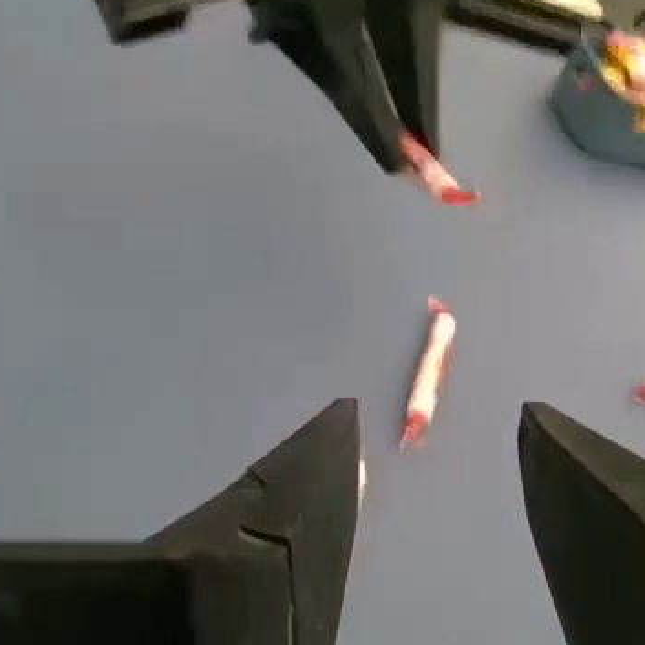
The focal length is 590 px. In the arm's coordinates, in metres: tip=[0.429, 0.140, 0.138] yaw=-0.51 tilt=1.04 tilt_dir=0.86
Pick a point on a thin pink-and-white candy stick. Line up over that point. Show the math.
Thin pink-and-white candy stick: pixel (443, 331)
Spot straight below the gripper: (282, 592)
Error right in the picture: about 0.069 m
Error up in the picture: about 0.133 m
Picture right, in the arm's axes = (cos(yaw), sin(yaw)) = (cos(-0.51), sin(-0.51)) = (0.873, -0.488)
Picture up, in the arm's axes = (-sin(yaw), cos(yaw)) = (0.488, 0.873)
Move = error right * picture right + error up * picture up = 0.069 * (0.873, -0.488) + 0.133 * (0.488, 0.873) = (0.125, 0.082) m
New position = tip + move = (0.429, 0.140) + (0.125, 0.082) = (0.554, 0.222) m
Length of the move = sqrt(0.125^2 + 0.082^2) = 0.149 m
Lined up already (within 0.02 m)? 0.149 >= 0.02, so no
